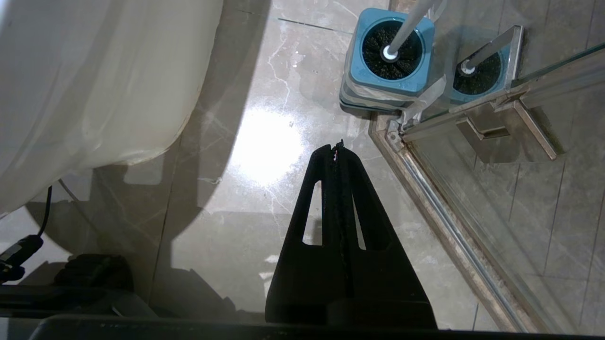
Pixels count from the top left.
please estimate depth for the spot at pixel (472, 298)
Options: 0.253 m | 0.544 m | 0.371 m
0.544 m

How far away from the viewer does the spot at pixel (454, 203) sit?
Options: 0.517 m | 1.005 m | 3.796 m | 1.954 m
0.517 m

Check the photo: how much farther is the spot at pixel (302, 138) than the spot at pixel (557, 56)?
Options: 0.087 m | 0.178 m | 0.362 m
0.362 m

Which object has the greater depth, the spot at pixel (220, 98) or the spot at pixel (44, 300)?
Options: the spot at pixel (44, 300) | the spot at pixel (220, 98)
the spot at pixel (220, 98)

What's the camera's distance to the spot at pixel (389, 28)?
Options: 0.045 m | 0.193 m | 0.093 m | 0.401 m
0.401 m

